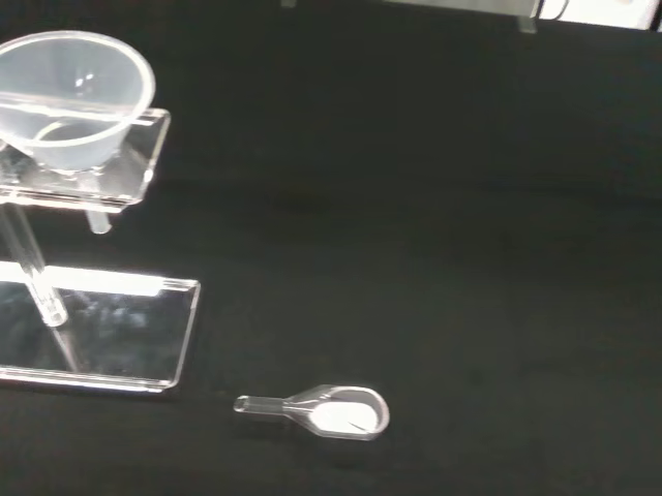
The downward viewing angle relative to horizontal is 50°.
